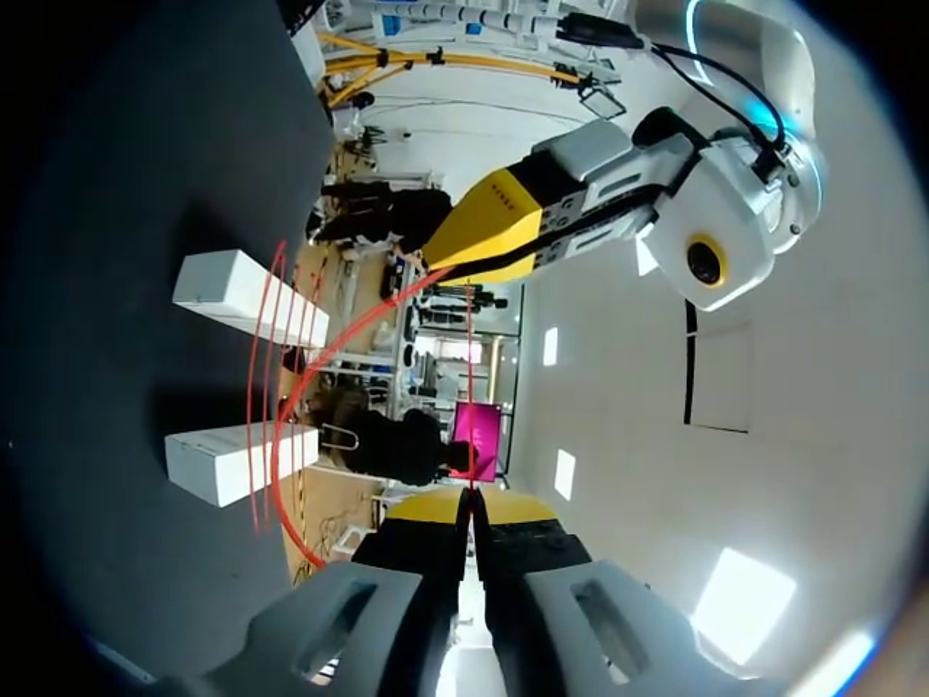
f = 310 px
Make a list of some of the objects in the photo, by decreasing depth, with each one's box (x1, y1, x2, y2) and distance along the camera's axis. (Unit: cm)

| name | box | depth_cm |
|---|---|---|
| magenta screen | [451, 402, 501, 482] | 232.2 |
| white box | [173, 250, 330, 347] | 23.6 |

